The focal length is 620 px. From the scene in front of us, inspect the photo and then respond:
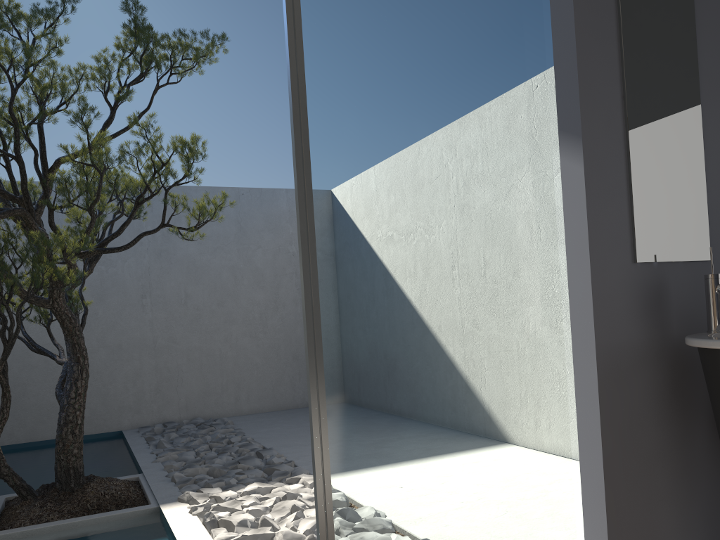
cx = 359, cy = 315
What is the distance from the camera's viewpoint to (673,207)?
2062 mm

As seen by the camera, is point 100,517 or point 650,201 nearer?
point 650,201

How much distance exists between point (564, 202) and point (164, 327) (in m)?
5.92

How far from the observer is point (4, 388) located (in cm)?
380

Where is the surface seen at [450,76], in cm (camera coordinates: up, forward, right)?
(71, 186, 27)

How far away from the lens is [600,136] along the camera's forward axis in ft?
6.39

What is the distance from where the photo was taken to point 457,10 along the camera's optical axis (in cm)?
188

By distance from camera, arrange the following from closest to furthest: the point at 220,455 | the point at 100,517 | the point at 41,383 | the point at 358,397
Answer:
the point at 358,397 < the point at 100,517 < the point at 220,455 < the point at 41,383

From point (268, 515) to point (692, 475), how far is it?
7.34 feet

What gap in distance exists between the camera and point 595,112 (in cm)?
194

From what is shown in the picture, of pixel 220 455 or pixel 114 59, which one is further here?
pixel 220 455

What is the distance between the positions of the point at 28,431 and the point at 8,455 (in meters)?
0.42

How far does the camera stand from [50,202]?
11.9 feet

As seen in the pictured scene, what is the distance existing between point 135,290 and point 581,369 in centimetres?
601

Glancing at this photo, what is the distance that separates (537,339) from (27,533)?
3196 mm

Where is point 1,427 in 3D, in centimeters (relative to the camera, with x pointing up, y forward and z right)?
(-69, 383, -221)

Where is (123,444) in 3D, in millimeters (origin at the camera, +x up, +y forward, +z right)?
(-1316, 6352, -2416)

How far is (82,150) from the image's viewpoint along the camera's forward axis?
323 centimetres

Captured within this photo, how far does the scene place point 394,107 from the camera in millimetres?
1776

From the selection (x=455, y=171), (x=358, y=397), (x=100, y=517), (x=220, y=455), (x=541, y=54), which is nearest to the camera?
(x=358, y=397)

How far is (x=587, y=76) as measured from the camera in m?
1.93

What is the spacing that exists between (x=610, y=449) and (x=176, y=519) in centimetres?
258

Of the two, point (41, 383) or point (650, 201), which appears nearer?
point (650, 201)
